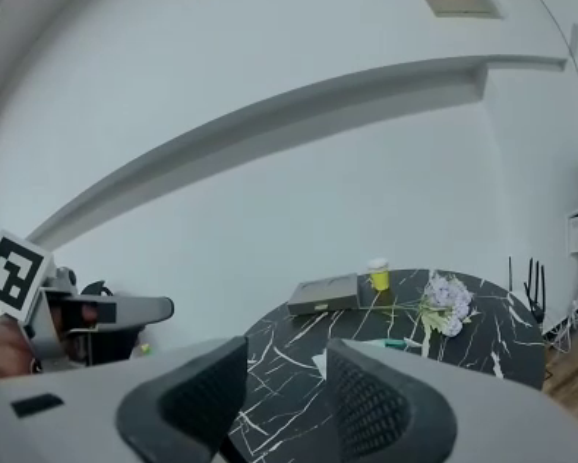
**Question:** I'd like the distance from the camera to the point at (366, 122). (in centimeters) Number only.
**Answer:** 84

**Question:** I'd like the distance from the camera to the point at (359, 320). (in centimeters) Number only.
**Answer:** 60

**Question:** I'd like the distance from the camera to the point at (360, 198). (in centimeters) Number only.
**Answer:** 89

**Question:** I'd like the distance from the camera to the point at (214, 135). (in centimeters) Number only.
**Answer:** 90

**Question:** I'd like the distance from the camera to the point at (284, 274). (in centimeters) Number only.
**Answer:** 97

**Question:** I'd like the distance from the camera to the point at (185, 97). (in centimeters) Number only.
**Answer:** 75

